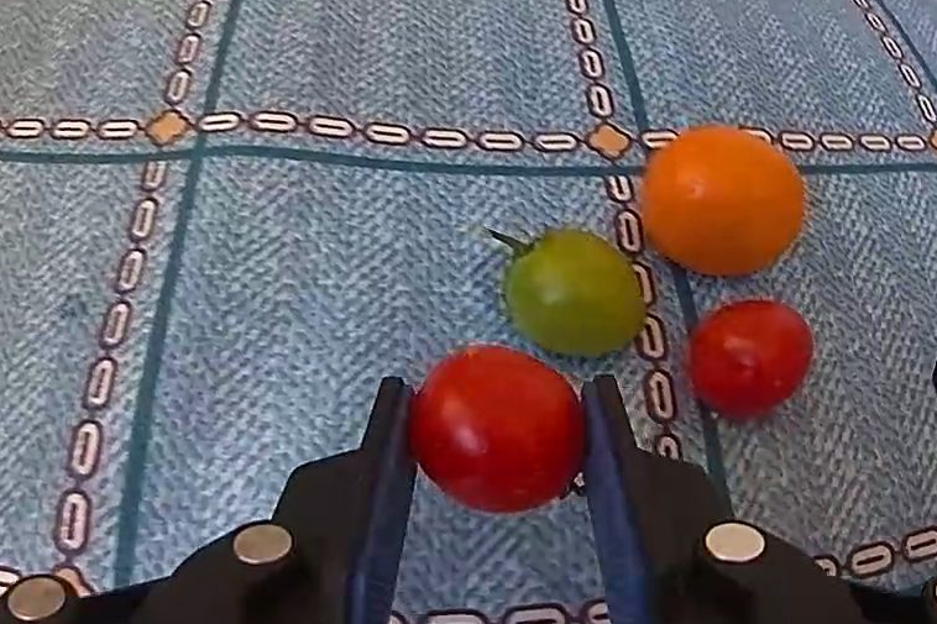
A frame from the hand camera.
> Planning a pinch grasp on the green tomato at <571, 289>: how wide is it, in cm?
Approximately 3.1cm
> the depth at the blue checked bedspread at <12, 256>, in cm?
Approximately 17.0cm
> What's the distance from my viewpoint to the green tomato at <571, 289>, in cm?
Approximately 16.2cm
